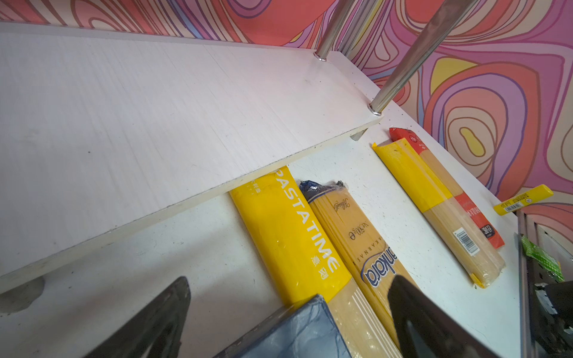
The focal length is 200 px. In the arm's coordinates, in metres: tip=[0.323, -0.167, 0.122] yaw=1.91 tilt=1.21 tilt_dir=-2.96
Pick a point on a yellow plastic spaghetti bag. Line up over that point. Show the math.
Yellow plastic spaghetti bag: pixel (303, 262)
Spot straight below the gripper: (238, 323)
Gap right in the image: about 0.052 m
Gap up in the image: about 0.044 m
Image right, in the arm's axes = (cos(yaw), sin(yaw)) = (cos(1.91), sin(1.91)) = (-0.333, 0.943)
Image up, in the arm's axes = (-sin(yaw), cos(yaw)) = (-0.943, -0.333)
Move = gap right * image right + gap up * image up = 0.052 * (-0.333, 0.943) + 0.044 * (-0.943, -0.333) = (-0.059, 0.034) m
Goal = tip + move = (0.323, -0.167) + (-0.059, 0.034) = (0.264, -0.133) m
Distance to move = sqrt((-0.059)^2 + 0.034^2) = 0.068 m
Already lined up (within 0.02 m)? 0.068 >= 0.02, so no
